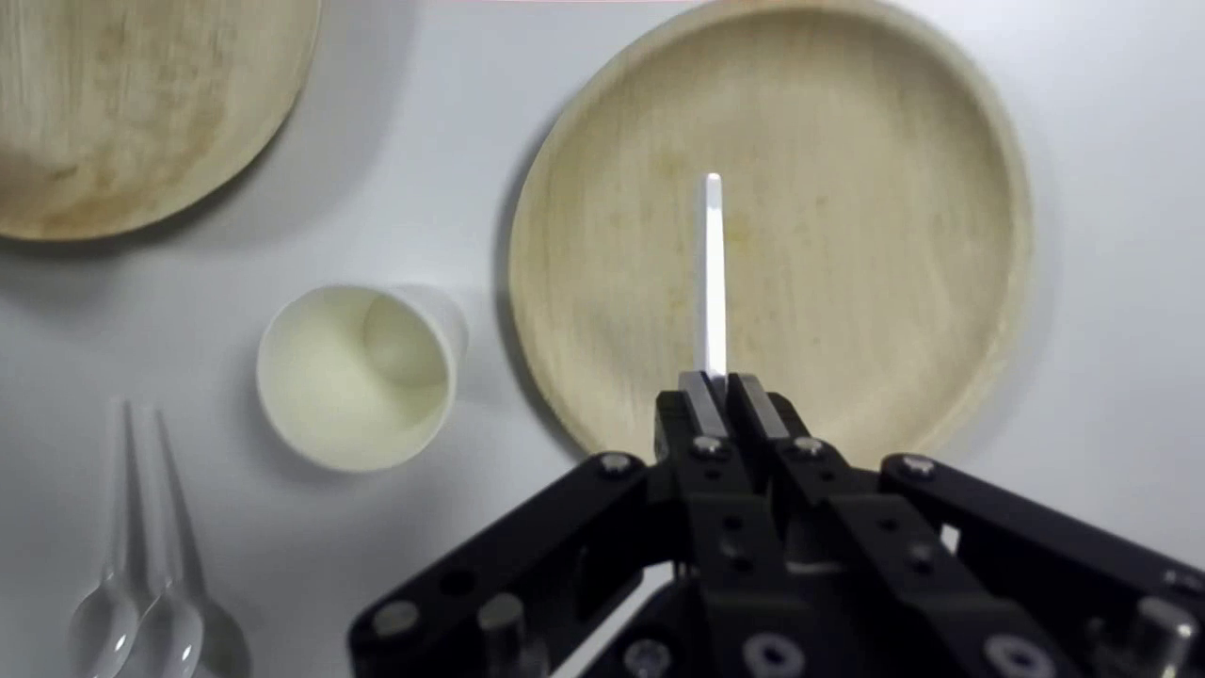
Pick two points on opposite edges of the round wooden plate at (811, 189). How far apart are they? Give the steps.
True span ~ 24.1 cm
Opposite edges: (514, 214), (1032, 243)
Apparent span = sqrt((1032 - 514)**2 + (243 - 214)**2) = 519 px
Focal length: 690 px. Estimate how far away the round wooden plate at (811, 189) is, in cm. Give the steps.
Depth = focal length * true span / apparent span = 690 * 24.1 / 519 = 32.0 cm
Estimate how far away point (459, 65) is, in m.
0.330
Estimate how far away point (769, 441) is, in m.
0.137
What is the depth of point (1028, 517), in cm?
11.2
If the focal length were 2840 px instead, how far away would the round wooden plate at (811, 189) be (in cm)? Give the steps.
Depth = focal length * true span / apparent span = 2840 * 24.1 / 519 = 131.9 cm
